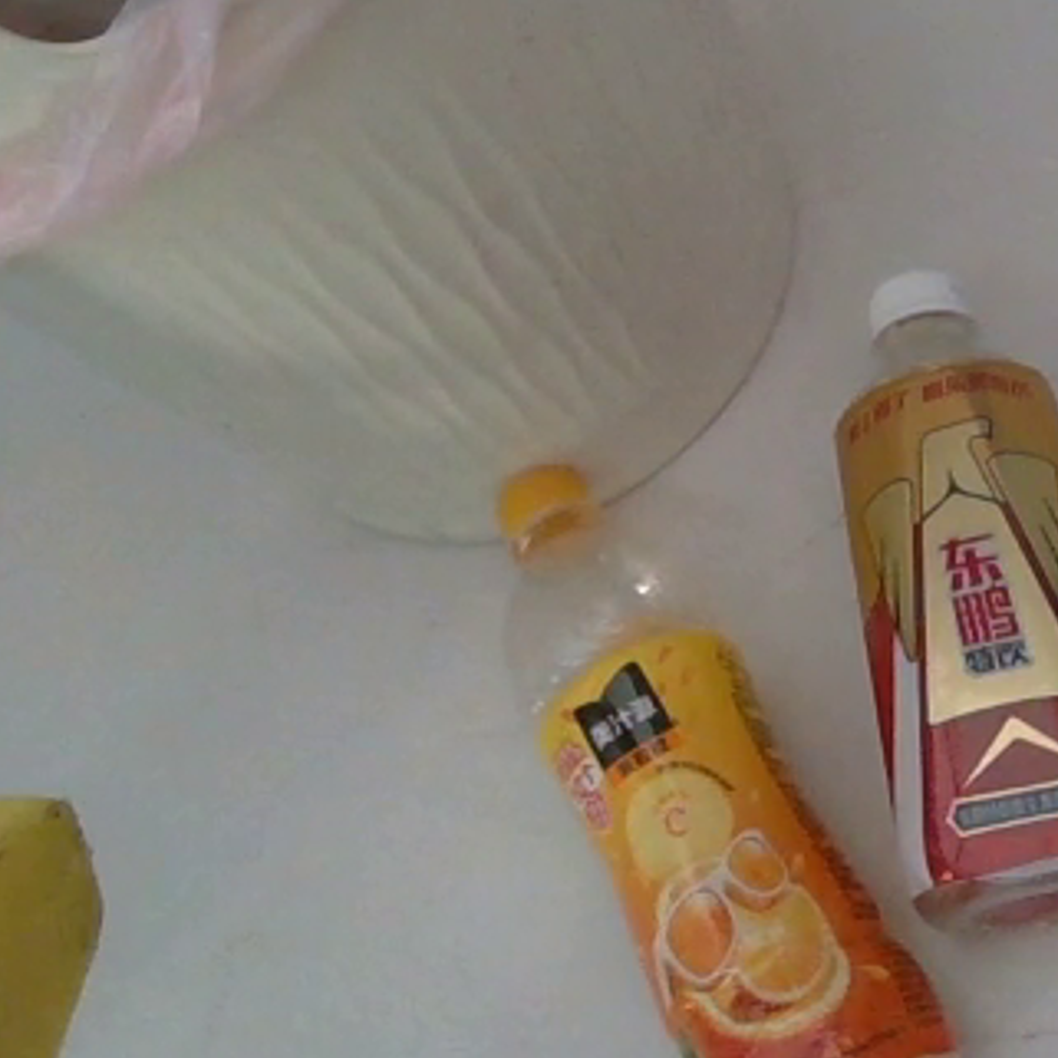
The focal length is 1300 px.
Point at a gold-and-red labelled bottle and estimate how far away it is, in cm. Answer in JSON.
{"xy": [1006, 687], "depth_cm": 30.6}
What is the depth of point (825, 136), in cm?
49.0
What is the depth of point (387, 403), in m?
0.354
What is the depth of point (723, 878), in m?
0.311
